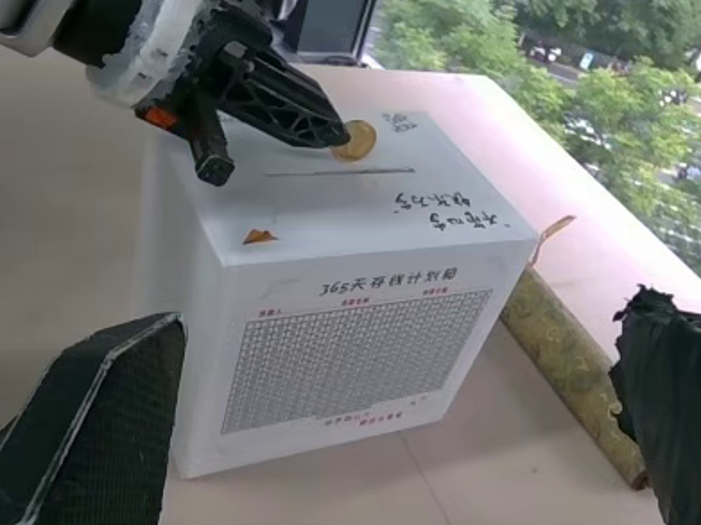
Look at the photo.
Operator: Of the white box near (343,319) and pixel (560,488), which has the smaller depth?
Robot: The white box near (343,319)
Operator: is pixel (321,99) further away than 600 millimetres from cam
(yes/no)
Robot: No
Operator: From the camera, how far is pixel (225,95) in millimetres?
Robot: About 303 millimetres
